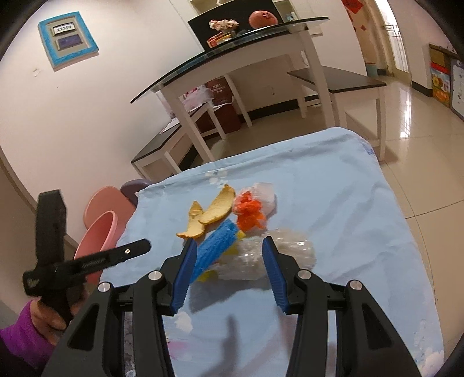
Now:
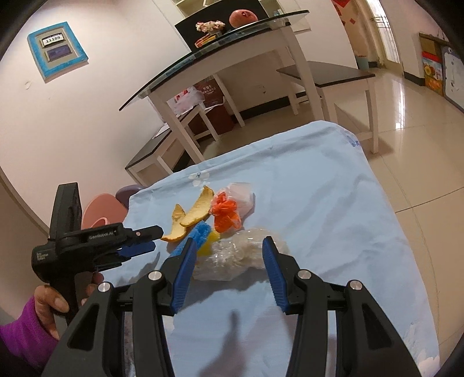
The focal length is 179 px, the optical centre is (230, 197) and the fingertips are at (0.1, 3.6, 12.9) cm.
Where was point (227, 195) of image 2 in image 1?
[252, 195]
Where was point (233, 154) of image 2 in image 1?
[251, 154]
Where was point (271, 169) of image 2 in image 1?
[291, 171]
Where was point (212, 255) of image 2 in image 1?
[241, 254]
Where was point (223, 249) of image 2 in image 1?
[252, 249]
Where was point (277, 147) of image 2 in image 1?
[297, 150]
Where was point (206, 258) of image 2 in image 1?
[234, 257]
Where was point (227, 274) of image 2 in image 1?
[255, 273]
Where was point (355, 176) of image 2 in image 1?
[373, 183]
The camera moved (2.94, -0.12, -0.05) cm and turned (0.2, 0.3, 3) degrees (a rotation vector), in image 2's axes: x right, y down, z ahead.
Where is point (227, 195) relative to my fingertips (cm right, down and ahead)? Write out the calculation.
Same point in image 1: (252, 195)
Lens distortion: small
Without the rotation = (252, 195) rotated by (-0.2, -0.3, -3) degrees = (251, 195)
Shift in x = 251 - 227 = 24 px
Pixels from centre = 251 - 230 = 21 px
Depth = (focal length × move right - pixels from centre × move ahead) / shift = (179 × 2.94 - 21 × (-0.05)) / 24 = (526.26 - (-1.05)) / 24 = 527.31 / 24 = 22.0 cm
Right of the camera = (x - centre x) × depth / focal length = (227 - 230) × 22.0 / 179 = -0.4 cm
Down from the camera = (y - centre y) × depth / focal length = (195 - 197) × 22.0 / 179 = -0.2 cm
From the fingertips = (right, down, depth) - fingertips = (-0.4, -0.2, 22.0) - (0.1, 3.6, 12.9) = (-0.5, -3.8, 9.1) cm
Between the fingers? no
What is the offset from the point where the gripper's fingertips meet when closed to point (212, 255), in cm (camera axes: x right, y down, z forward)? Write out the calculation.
Same point in image 1: (241, 254)
Lens distortion: small
Without the rotation = (241, 254) rotated by (-0.2, -0.3, -3) degrees = (243, 254)
Shift in x = 243 - 212 = 31 px
Pixels from centre = 243 - 230 = 13 px
Depth = (focal length × move right - pixels from centre × move ahead) / shift = (179 × 2.94 - 13 × (-0.05)) / 31 = (526.26 - (-0.65)) / 31 = 526.91 / 31 = 17.0 cm
Right of the camera ≈ -1.8 cm
Down from the camera ≈ 5.8 cm
From the fingertips = (right, down, depth) - fingertips = (-1.8, 5.8, 17.0) - (0.1, 3.6, 12.9) = (-1.9, 2.2, 4.1) cm
Between the fingers? no
